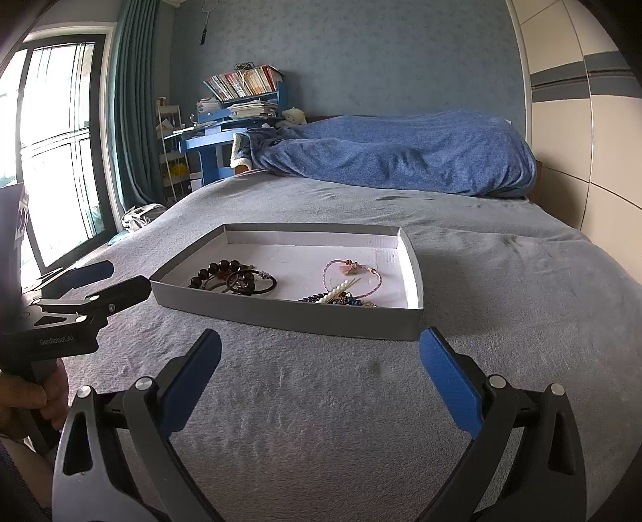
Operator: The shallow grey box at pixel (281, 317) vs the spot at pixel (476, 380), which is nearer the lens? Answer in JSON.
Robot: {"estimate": "spot at pixel (476, 380)"}
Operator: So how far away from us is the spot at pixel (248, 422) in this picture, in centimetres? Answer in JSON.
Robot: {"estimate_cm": 13.6}
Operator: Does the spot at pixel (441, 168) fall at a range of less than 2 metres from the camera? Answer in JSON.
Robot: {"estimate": true}
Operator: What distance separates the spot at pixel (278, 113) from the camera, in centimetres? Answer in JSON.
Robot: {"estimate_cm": 151.3}
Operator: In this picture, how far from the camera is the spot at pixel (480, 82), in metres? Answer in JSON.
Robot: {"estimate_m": 1.144}
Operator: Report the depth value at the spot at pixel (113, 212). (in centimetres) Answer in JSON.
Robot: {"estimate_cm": 153.7}
